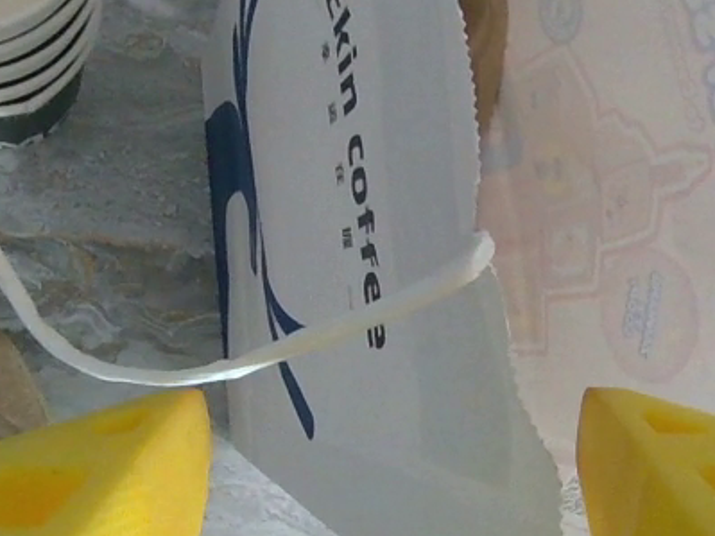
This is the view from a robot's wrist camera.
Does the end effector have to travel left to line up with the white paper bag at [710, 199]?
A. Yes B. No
B
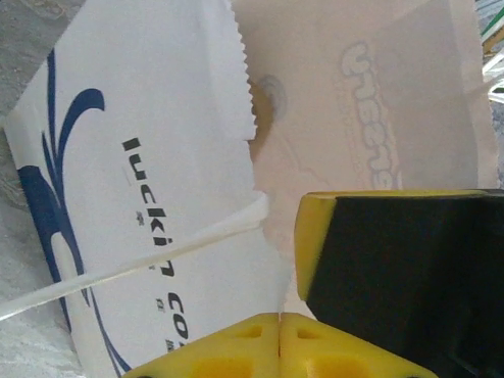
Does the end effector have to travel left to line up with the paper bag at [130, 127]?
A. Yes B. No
A
